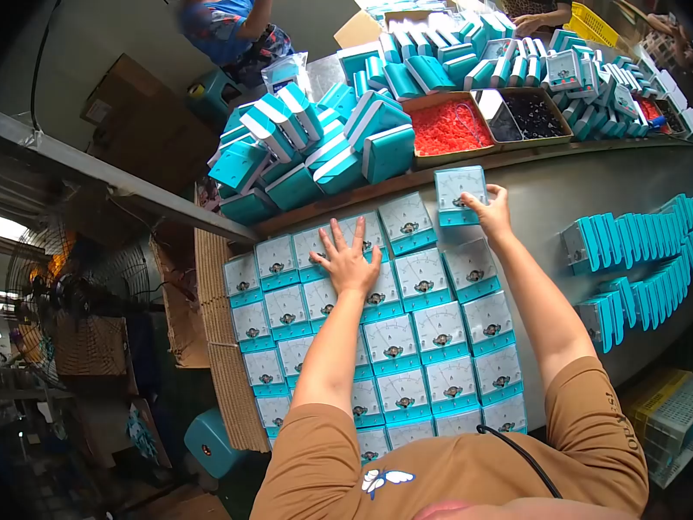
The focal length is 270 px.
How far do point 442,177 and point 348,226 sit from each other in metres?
0.228

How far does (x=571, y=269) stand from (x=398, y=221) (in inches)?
18.02

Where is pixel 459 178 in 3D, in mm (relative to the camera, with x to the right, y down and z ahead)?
(220, -162, 473)

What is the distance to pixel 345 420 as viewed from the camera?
0.274 meters

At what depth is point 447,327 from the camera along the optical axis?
0.498 m

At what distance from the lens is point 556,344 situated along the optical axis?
0.858 ft

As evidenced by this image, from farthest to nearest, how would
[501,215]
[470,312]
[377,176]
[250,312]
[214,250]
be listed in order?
[214,250]
[250,312]
[377,176]
[470,312]
[501,215]

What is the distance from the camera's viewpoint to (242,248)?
689 millimetres

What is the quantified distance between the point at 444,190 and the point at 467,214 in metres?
0.066

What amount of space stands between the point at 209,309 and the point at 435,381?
24.03 inches

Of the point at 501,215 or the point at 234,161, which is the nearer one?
the point at 501,215

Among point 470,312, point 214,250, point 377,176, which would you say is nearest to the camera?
point 470,312

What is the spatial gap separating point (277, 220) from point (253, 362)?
13.62 inches

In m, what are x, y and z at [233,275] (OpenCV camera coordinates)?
(-0.289, 0.037, 0.635)

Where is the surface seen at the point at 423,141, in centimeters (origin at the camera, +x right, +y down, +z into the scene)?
(17.8, -28.0, 56.5)

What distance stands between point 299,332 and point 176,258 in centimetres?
167.9

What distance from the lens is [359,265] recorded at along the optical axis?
522mm

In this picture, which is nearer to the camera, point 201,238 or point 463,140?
point 463,140

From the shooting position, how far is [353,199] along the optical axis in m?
0.587

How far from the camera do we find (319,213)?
601mm

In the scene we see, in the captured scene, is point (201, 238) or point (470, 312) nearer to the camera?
point (470, 312)

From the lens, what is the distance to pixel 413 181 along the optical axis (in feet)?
1.889

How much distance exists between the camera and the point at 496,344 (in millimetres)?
468
